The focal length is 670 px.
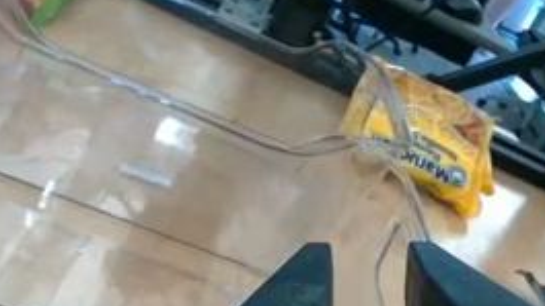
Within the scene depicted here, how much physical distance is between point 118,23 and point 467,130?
0.344 metres

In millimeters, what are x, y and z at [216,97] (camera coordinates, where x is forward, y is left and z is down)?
(580, 47, -48)

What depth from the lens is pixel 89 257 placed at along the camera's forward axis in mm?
336

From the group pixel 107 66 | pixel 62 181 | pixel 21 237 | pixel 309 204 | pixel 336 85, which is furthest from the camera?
pixel 336 85

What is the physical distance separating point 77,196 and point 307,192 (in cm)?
18.4

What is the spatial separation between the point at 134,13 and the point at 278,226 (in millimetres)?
324

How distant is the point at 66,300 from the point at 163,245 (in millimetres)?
75

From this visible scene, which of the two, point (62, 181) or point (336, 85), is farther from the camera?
point (336, 85)

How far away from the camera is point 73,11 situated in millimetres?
602

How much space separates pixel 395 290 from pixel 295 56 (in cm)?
36.4

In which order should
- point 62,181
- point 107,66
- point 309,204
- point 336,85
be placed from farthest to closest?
point 336,85 > point 107,66 > point 309,204 > point 62,181

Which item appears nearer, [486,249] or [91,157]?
[91,157]

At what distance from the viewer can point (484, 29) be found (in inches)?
44.42

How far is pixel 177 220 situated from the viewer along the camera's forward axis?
396mm

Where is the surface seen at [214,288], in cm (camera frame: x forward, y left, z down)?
(35.7, 3.0, 7.2)

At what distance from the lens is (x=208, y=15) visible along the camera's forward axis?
28.48 inches

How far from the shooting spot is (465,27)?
3.591 ft

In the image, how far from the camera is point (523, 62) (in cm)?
71.3

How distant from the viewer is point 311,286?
0.087 m

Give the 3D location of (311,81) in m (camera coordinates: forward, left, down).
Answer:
(0.723, -0.043, -0.078)

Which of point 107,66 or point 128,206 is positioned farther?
point 107,66

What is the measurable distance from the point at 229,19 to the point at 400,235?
340mm

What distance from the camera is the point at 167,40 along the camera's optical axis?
2.116 feet
